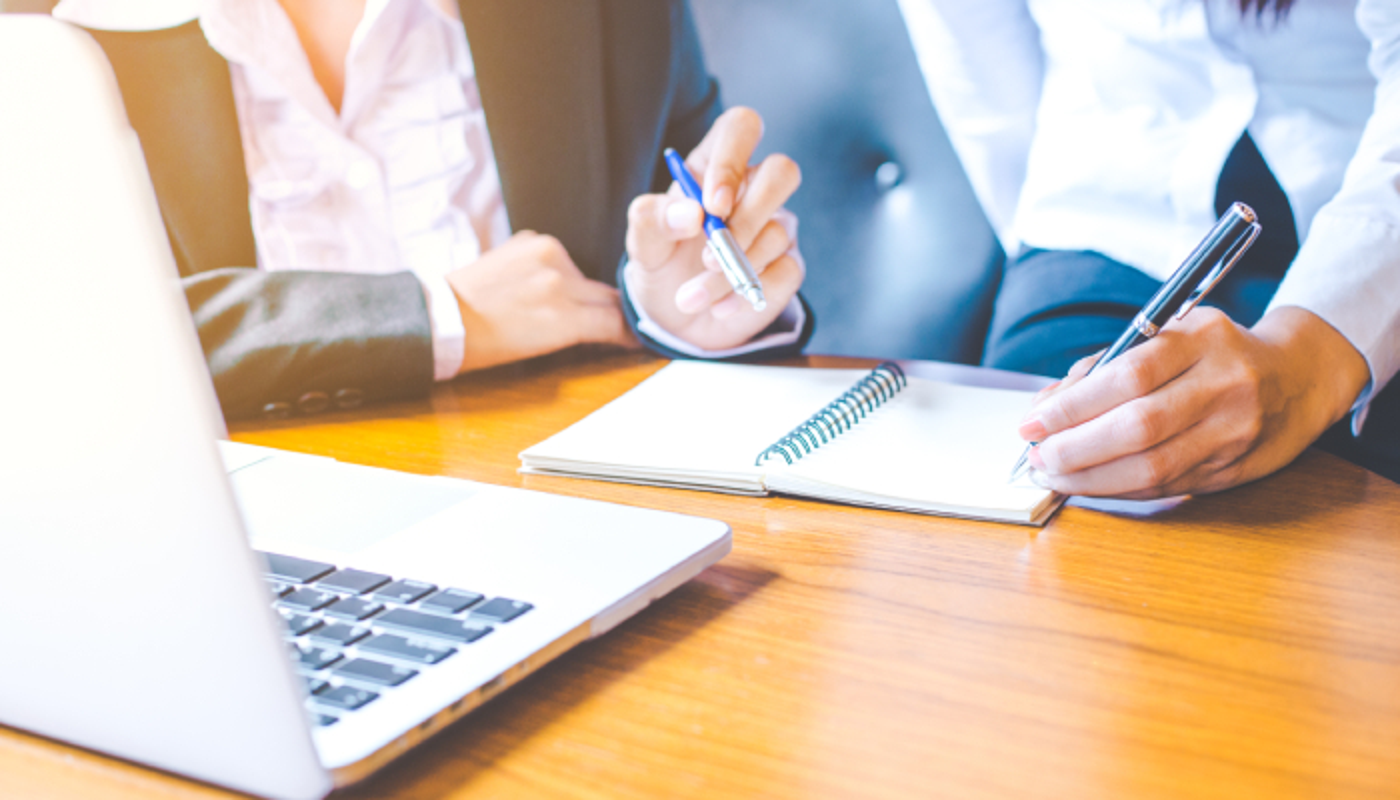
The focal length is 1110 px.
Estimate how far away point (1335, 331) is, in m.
0.565
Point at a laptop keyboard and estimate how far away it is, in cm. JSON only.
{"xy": [373, 629], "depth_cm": 35.5}
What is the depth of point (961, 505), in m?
0.474
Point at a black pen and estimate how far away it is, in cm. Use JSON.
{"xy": [1181, 291], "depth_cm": 46.9}
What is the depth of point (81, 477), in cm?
28.4
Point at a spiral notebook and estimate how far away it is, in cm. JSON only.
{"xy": [809, 439], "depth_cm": 53.6}
